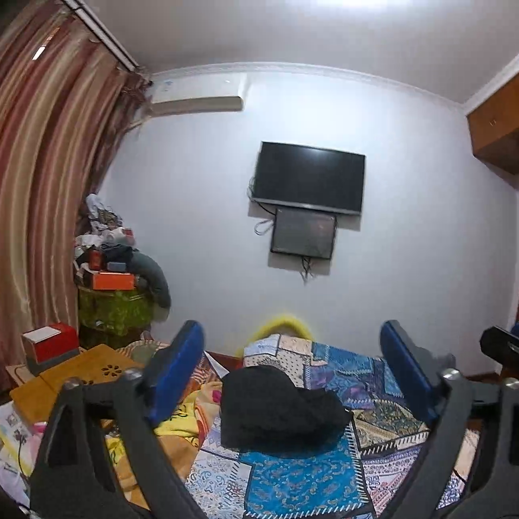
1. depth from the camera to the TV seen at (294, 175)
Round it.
1.5 metres
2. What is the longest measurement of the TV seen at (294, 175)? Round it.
0.7 metres
